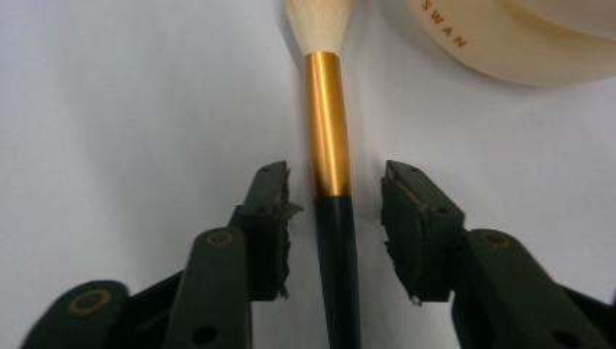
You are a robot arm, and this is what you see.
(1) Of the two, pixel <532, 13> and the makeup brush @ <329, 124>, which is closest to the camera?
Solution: Pixel <532, 13>.
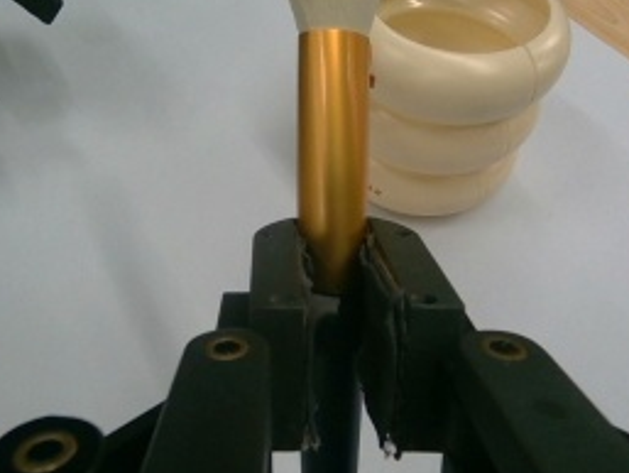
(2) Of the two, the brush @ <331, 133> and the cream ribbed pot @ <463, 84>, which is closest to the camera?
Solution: The brush.
